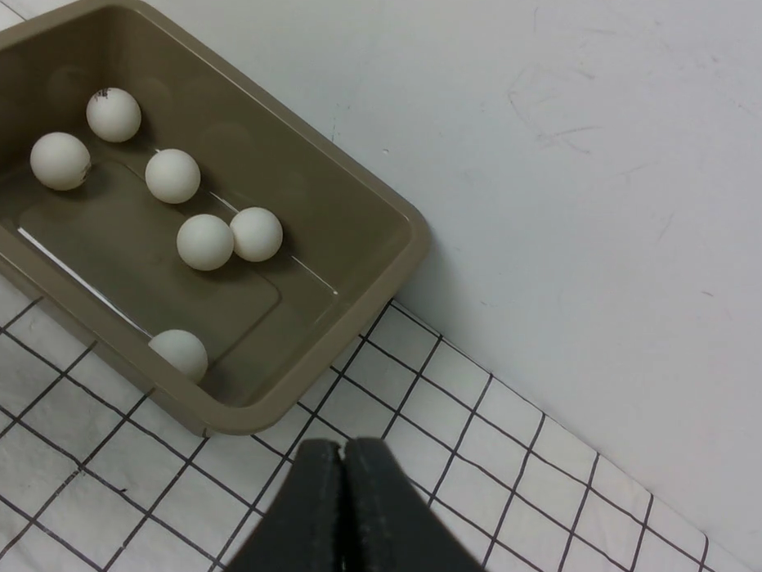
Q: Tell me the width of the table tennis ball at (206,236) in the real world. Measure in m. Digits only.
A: 0.039
